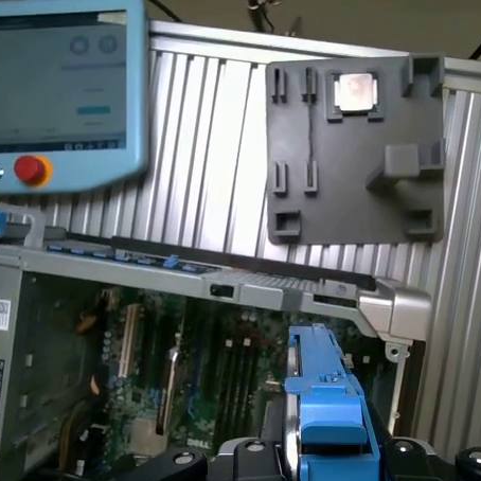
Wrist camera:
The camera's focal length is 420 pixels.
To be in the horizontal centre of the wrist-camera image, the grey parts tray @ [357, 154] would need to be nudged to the left.
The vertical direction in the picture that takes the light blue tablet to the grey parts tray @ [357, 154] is down.
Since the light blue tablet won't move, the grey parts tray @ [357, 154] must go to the left in the image to meet it.
